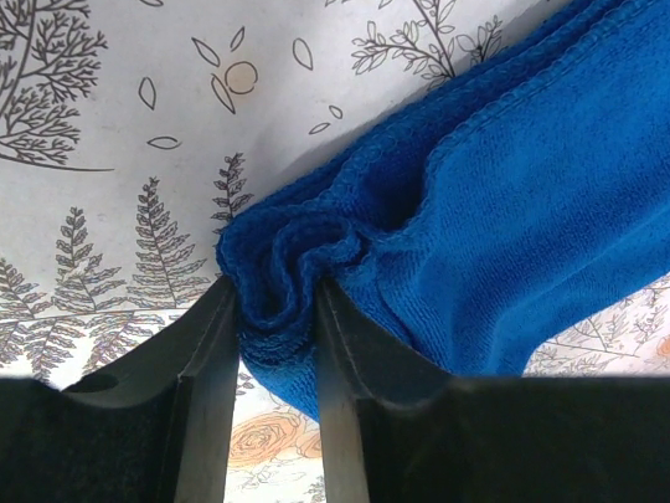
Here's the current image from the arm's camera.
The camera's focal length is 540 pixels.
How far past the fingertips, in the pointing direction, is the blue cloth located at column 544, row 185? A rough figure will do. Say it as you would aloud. Two centimetres.
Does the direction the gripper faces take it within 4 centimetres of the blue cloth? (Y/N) N.
